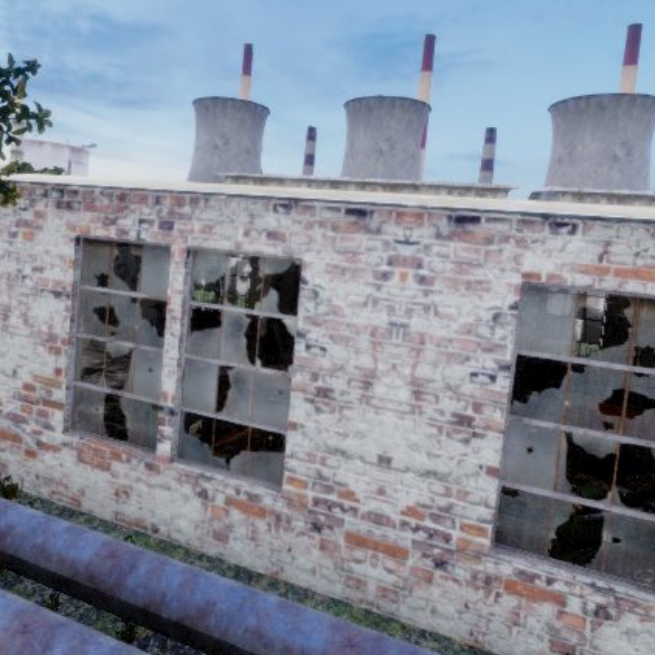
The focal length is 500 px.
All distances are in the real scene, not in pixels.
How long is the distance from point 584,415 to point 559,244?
35.1 ft

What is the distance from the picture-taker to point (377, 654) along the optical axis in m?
4.41

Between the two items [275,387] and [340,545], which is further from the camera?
[275,387]

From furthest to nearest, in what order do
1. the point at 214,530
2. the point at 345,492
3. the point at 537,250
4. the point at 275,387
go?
the point at 275,387 → the point at 214,530 → the point at 345,492 → the point at 537,250

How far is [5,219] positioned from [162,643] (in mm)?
6445

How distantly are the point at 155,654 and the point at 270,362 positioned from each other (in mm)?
12049

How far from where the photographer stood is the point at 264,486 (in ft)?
23.2

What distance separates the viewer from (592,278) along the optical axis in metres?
5.51

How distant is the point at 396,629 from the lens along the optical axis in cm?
653

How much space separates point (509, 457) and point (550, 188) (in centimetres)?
1825

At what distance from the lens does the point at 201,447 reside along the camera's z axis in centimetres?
852

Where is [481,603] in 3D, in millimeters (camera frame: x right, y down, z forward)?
(1741, 3115, 6367)

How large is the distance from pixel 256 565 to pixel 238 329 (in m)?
12.2

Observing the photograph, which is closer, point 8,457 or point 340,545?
point 340,545

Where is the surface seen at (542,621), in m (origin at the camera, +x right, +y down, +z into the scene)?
(2.34, 3.20, 6.21)

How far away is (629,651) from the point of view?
19.7 ft

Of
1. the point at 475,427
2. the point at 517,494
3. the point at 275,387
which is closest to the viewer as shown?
the point at 475,427

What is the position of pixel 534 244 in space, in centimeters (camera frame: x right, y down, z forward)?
(226, -94, 559)

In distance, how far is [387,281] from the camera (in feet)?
19.9

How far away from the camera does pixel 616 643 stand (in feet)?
19.8

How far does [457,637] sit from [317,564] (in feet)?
5.84

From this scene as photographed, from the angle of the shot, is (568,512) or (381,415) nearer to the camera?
(381,415)

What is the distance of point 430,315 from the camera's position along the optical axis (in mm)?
6007
